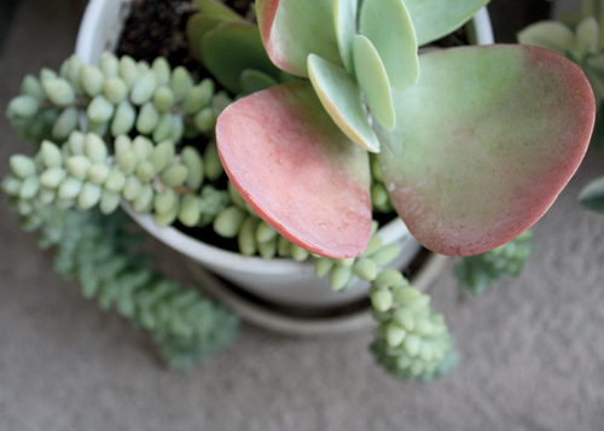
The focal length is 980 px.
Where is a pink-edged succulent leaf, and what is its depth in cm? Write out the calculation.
Location: (485, 143)
Edge pixels: (407, 225), (564, 58)
Span in pixels = sqrt((564 - 407)^2 + (225 - 58)^2) = 229 px
Real span ≈ 8.3 cm
Depth = focal length * real span / span in pixels = 980 * 8.3 / 229 = 35.5 cm
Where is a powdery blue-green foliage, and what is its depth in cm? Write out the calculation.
Location: (131, 283)
Edge pixels: (34, 208), (220, 348)
Span in pixels = sqrt((220 - 34)^2 + (348 - 208)^2) = 233 px
Real span ≈ 11.7 cm
Depth = focal length * real span / span in pixels = 980 * 11.7 / 233 = 49.2 cm
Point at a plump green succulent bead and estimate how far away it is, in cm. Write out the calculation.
Location: (192, 167)
Edge pixels: (189, 145), (197, 188)
Span in pixels = sqrt((197 - 189)^2 + (188 - 145)^2) = 44 px
Real span ≈ 1.8 cm
Depth = focal length * real span / span in pixels = 980 * 1.8 / 44 = 40.1 cm
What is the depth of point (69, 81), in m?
0.400
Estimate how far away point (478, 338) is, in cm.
60.2
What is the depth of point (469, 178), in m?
0.359
